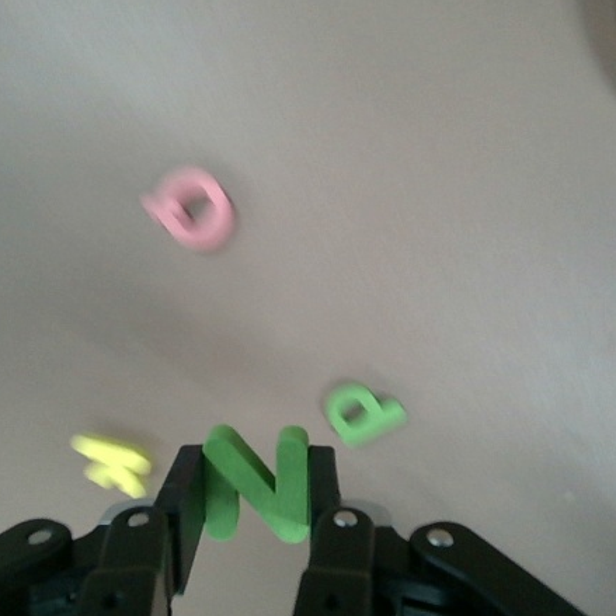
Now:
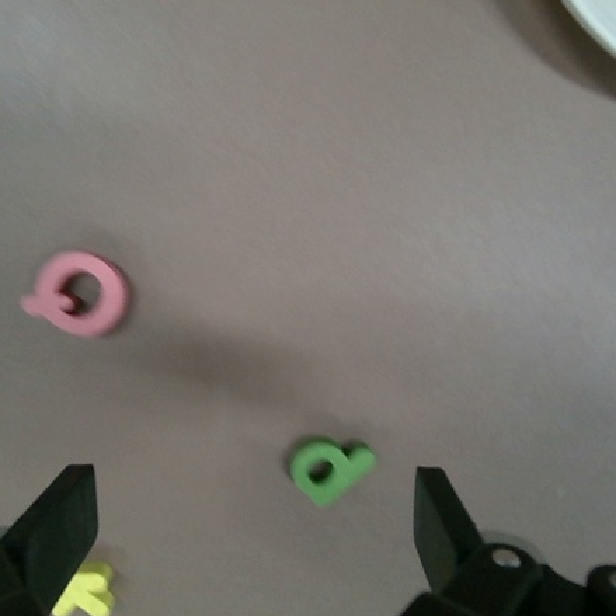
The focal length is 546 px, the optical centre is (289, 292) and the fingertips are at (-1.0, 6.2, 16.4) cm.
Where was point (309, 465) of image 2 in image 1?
[344, 403]
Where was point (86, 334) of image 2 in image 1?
[189, 247]
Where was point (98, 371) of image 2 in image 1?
[189, 281]
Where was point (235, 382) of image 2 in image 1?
[298, 318]
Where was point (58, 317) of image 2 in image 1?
[170, 223]
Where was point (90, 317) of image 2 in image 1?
[195, 232]
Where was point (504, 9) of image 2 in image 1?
[596, 50]
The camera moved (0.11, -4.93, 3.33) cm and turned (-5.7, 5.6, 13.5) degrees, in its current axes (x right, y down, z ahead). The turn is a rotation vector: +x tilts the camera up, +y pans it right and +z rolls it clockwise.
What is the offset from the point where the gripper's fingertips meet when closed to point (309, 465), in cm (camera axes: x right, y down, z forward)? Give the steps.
Same point in image 1: (344, 403)
Lens distortion: small
Corrected for the turn = (344, 403) rotated by (5.7, -5.6, -13.5) degrees = (308, 338)
Parallax in y = 338 − 465 = -127 px
Pixels from centre = 338 − 292 = 46 px
Depth = (focal length × move down − pixels from centre × move ahead) ÷ parallax = (546 × (-4.93) − 46 × 3.33) ÷ (-127) = (-2691.78 − 153.18) ÷ (-127) = -2844.96 ÷ (-127) = 22.4 cm
Right of the camera = (x − centre x) × depth ÷ focal length = (309 − 289) × 22.4 ÷ 546 = 0.8 cm
Down from the camera = (y − centre y) × depth ÷ focal length = (465 − 292) × 22.4 ÷ 546 = 7.1 cm
From the fingertips = (right, down, depth) − fingertips = (0.8, 7.1, 22.4) − (-1.0, 6.2, 16.4) = (1.8, 0.9, 6.0) cm
If I closed now, would that point be between the fingertips? no
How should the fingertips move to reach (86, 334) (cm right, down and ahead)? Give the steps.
Same point in image 1: (189, 247)
Lens distortion: small
Corrected for the turn = (189, 247) rotated by (5.7, -5.6, -13.5) degrees = (117, 222)
Parallax in y = 222 − 334 = -112 px
Pixels from centre = 222 − 292 = -70 px
Depth = (focal length × move down − pixels from centre × move ahead) ÷ parallax = (546 × (-4.93) − (-70) × 3.33) ÷ (-112) = (-2691.78 − (-233.1)) ÷ (-112) = -2458.68 ÷ (-112) = 22.0 cm
Right of the camera = (x − centre x) × depth ÷ focal length = (86 − 289) × 22.0 ÷ 546 = -8.2 cm
Down from the camera = (y − centre y) × depth ÷ focal length = (334 − 292) × 22.0 ÷ 546 = 1.7 cm
From the fingertips = (right, down, depth) − fingertips = (-8.2, 1.7, 22.0) − (-1.0, 6.2, 16.4) = (-7.2, -4.5, 5.6) cm
If I closed now, would that point be between the fingertips? no
